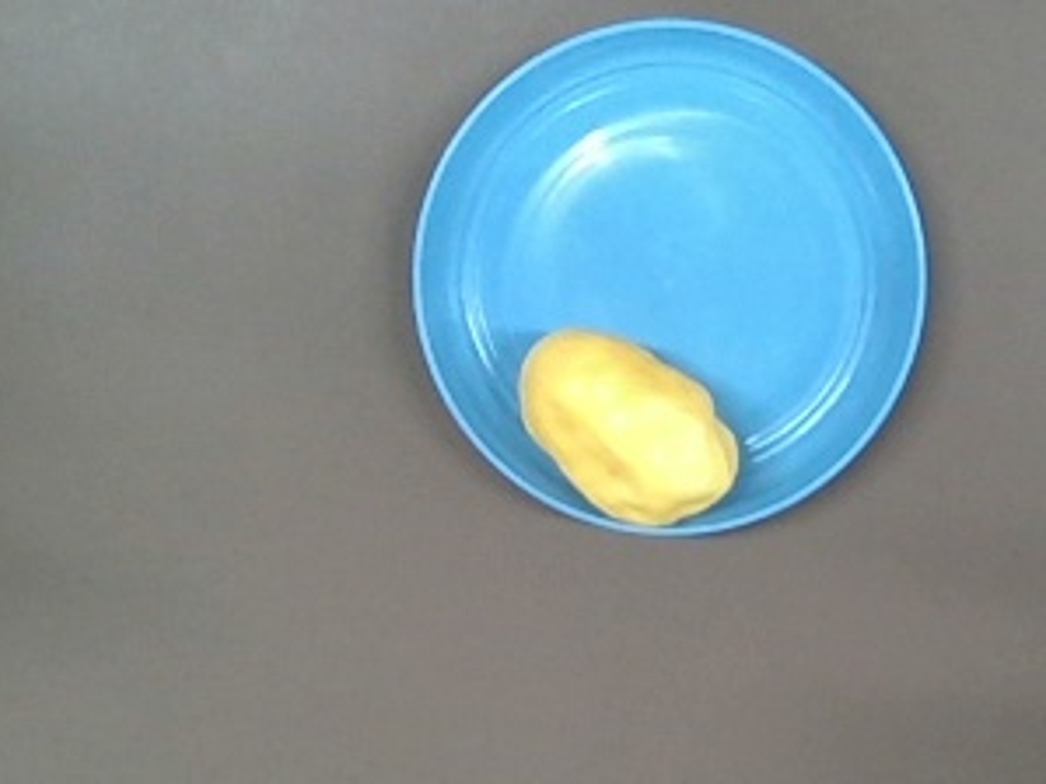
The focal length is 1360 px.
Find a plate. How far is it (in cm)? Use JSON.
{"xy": [673, 187], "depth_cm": 53.4}
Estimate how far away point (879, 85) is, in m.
0.53
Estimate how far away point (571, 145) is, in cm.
53.3
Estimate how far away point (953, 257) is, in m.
0.54
